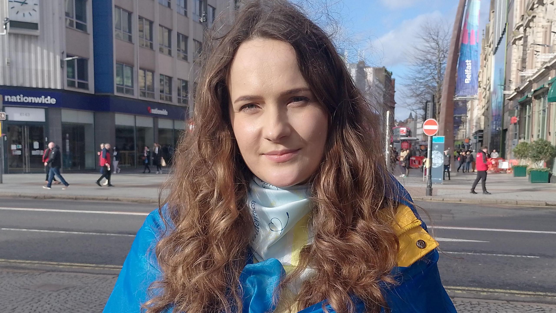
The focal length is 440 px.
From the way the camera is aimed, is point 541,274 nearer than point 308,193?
No

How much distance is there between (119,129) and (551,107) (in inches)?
913

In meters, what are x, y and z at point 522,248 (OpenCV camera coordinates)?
(3.76, 1.42, 6.75)

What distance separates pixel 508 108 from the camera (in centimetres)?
3681

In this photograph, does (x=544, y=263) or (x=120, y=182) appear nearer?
(x=544, y=263)

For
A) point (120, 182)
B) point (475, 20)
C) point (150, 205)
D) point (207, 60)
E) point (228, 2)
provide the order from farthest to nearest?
point (475, 20)
point (120, 182)
point (150, 205)
point (228, 2)
point (207, 60)

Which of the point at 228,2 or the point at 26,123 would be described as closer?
the point at 228,2

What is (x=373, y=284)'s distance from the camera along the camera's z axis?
3.89ft

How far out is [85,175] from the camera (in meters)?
21.0

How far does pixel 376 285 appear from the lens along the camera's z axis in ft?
3.89

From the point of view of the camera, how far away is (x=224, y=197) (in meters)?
1.42

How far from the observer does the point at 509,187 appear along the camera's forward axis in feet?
57.0

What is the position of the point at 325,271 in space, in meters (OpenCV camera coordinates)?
(0.13, 0.32, 1.24)

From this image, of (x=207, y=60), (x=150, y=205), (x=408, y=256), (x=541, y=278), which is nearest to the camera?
(x=408, y=256)

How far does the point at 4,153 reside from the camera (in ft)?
68.4

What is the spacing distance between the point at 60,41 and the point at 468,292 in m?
22.8

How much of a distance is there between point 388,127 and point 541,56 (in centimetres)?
2426

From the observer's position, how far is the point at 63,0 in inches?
879

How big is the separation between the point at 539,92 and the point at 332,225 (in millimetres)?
27298

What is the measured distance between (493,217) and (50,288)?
9267mm

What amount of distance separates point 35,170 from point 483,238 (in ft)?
69.2

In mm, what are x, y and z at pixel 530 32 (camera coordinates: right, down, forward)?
(16144, -7944, 28031)

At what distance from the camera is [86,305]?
167 inches
